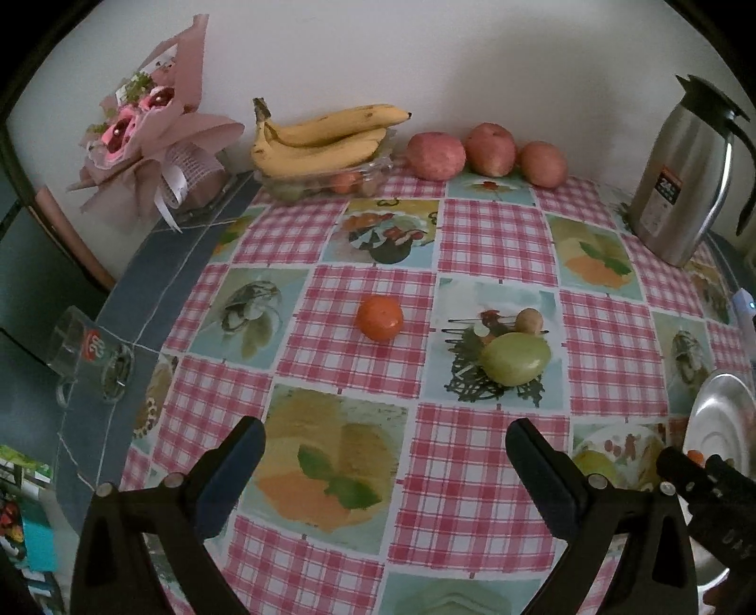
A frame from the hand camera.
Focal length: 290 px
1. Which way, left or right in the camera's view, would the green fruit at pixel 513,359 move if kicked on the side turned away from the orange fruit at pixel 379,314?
left
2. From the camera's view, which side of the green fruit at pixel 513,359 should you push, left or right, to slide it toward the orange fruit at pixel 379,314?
right
